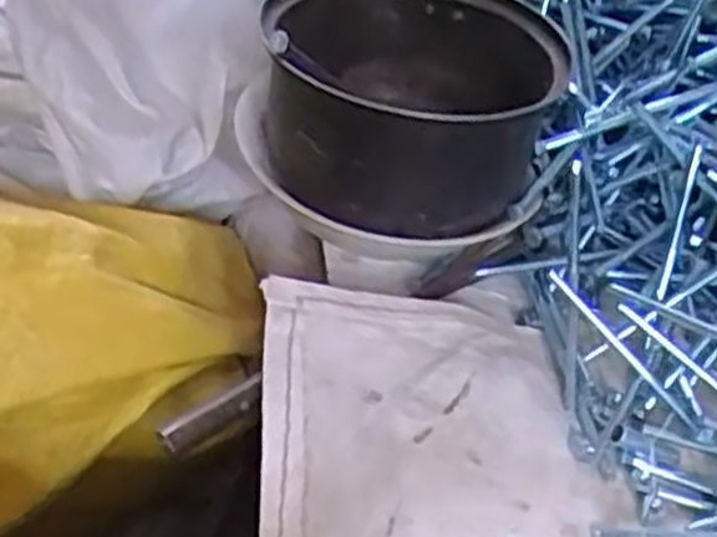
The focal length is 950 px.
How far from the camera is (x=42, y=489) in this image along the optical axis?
1.601 feet

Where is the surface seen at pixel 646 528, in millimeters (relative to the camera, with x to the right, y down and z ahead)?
(139, 126, 459)

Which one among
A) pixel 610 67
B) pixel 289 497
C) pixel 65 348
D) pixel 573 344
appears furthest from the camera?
pixel 610 67

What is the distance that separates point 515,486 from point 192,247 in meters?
0.239

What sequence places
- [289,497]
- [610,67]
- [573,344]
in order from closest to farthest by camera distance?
[289,497]
[573,344]
[610,67]

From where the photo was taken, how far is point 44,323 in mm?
481

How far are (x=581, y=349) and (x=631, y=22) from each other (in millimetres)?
205

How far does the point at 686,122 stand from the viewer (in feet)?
1.777

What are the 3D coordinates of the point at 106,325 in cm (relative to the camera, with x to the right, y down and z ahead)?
(-13.1, 2.9, 49.7)

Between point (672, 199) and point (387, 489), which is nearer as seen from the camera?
point (387, 489)

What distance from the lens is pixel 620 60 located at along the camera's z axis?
59.1 centimetres

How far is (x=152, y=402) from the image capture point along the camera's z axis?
518 millimetres

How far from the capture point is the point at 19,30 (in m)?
0.539

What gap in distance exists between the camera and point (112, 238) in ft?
1.695

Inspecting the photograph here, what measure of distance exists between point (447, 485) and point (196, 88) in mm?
299

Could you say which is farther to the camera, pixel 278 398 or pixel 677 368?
pixel 677 368

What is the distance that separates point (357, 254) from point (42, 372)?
181 mm

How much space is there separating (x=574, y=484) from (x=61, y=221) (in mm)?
293

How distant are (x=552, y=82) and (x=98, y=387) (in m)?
0.285

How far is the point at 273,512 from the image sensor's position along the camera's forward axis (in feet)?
1.412

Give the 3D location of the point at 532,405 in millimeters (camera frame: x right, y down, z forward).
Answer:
(90, 71, 492)

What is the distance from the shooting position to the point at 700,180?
512mm

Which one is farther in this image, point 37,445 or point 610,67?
point 610,67
